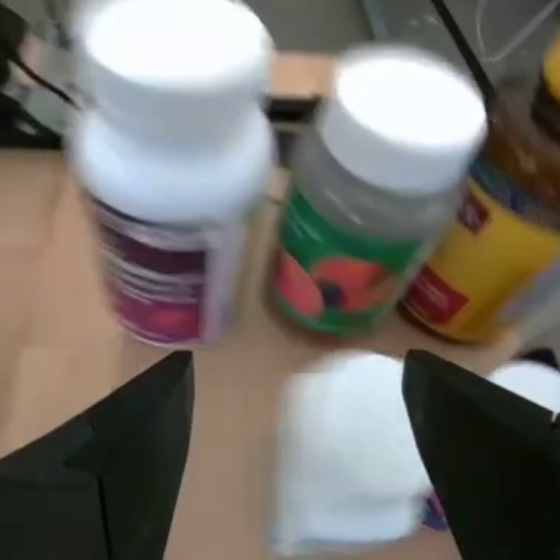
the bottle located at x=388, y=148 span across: 5.6cm.
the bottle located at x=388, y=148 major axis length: 11.2cm.
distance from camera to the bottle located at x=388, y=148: 14.6cm.
